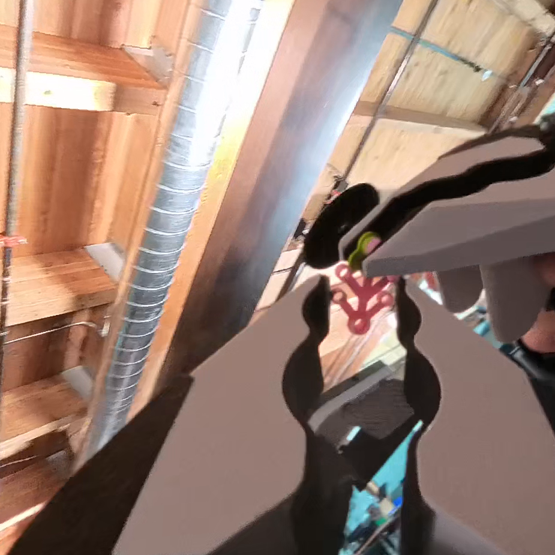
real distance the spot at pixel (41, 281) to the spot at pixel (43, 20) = 4.4 feet
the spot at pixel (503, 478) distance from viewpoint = 0.2 feet
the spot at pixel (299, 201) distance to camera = 8.5 feet
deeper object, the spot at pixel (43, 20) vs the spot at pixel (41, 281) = the spot at pixel (41, 281)
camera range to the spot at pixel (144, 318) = 9.2 feet
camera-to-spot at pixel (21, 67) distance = 6.2 feet
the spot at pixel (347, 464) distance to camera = 1.8 feet
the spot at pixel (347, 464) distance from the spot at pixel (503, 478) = 1.8 feet
